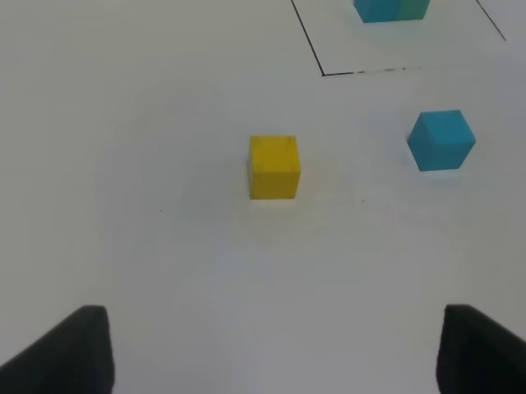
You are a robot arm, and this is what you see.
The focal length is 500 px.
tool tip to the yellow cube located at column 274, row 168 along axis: 28.6 cm
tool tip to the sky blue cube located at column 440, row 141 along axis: 32.9 cm
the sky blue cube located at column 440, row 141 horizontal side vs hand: Right
